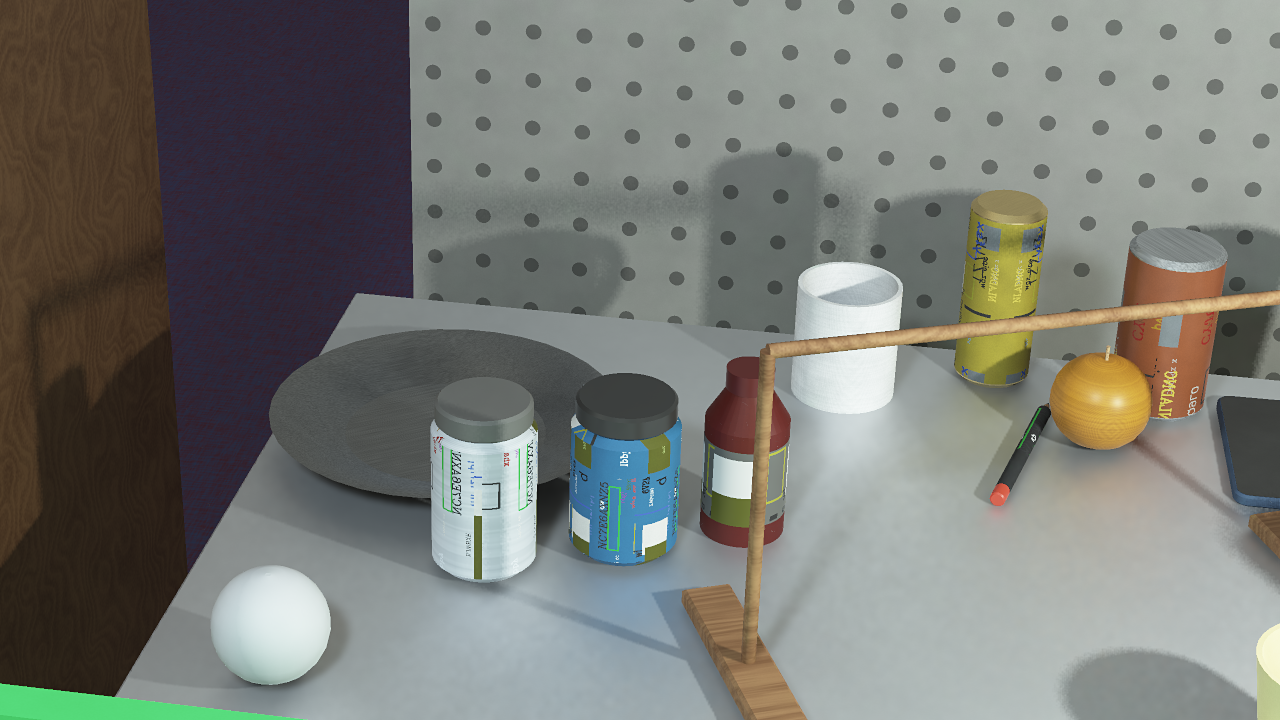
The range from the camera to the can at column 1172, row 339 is one hundred fifty-seven centimetres.
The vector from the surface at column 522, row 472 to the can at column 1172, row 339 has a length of forty-eight centimetres.
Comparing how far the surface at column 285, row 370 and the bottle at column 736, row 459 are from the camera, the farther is the surface at column 285, row 370.
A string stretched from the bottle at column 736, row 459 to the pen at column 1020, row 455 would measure twenty-three centimetres.
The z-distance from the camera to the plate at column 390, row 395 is one hundred fifty-nine centimetres.
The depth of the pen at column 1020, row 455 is one hundred fifty-three centimetres.
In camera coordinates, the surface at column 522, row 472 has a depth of one hundred thirty-six centimetres.
